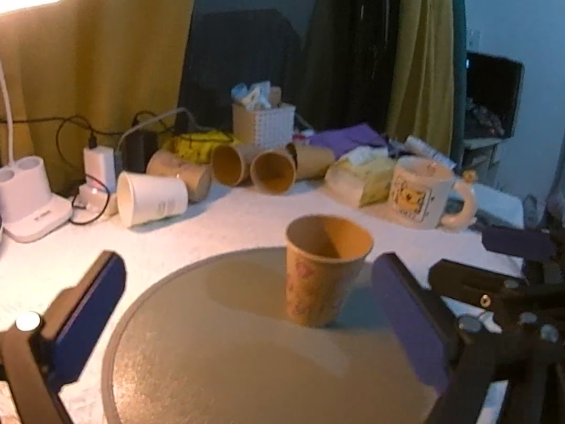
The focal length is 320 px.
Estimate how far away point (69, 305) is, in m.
0.08
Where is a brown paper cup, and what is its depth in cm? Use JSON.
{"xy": [273, 169], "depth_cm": 54.0}
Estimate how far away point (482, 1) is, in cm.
151.7
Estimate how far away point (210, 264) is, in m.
0.34
